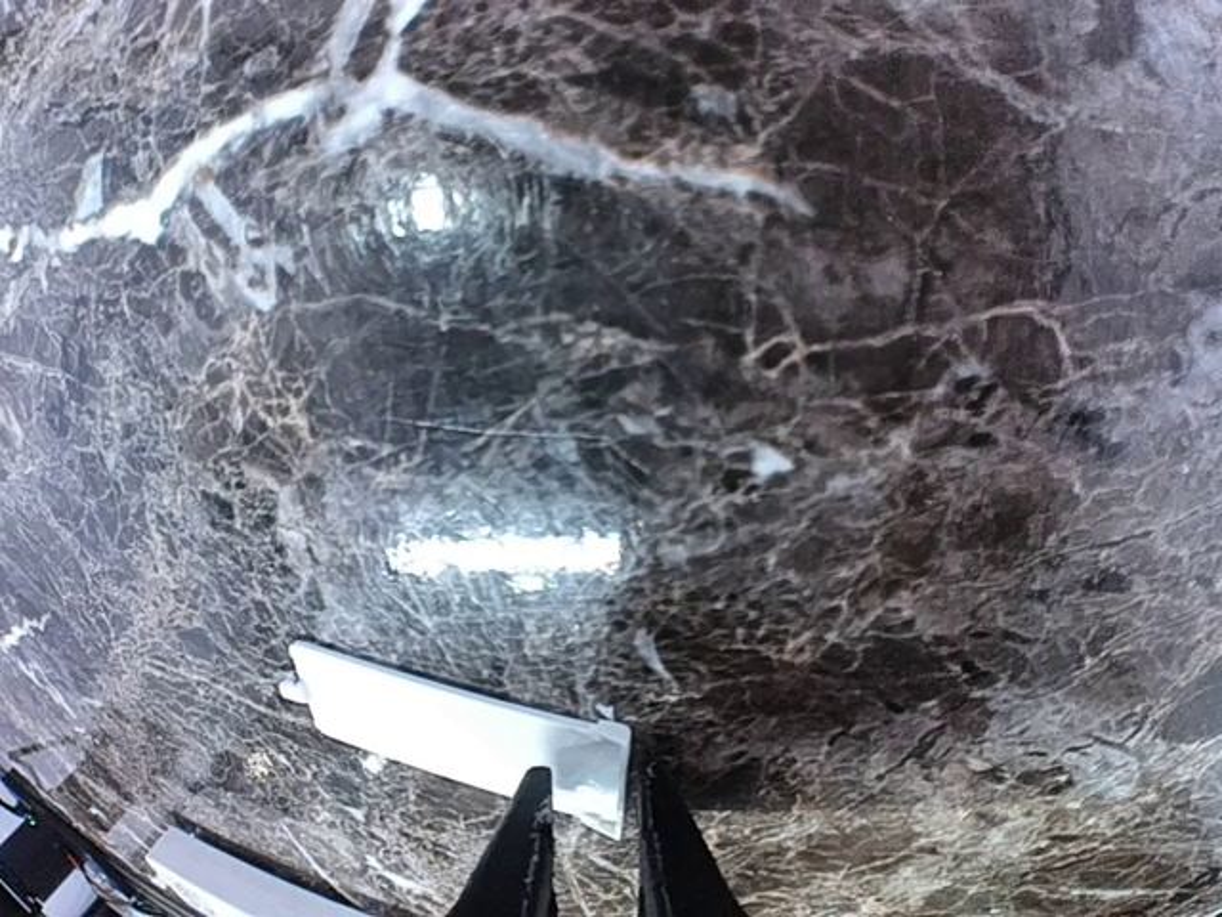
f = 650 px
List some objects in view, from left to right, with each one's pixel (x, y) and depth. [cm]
1. white plastic piece: [214, 883], 16.6 cm
2. white plastic piece: [464, 736], 9.9 cm

